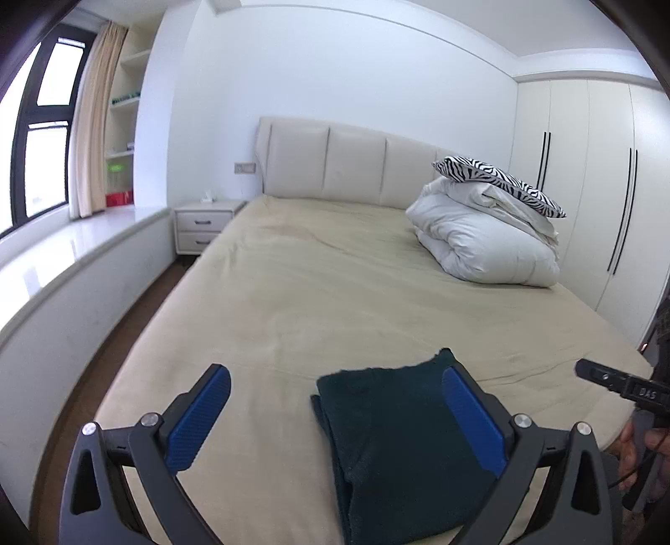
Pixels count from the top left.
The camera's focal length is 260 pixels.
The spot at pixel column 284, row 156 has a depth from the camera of 1619 millimetres.
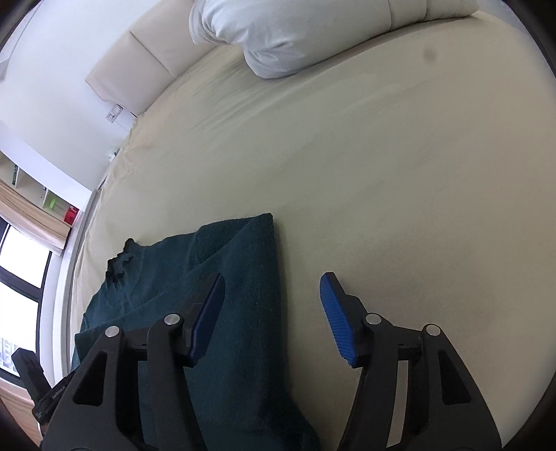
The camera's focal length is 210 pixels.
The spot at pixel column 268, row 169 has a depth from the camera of 197 millimetres.
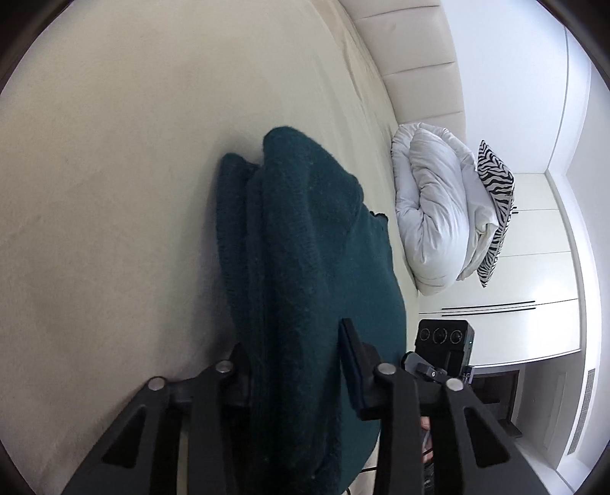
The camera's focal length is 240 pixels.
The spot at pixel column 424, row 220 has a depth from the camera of 624 millimetres.
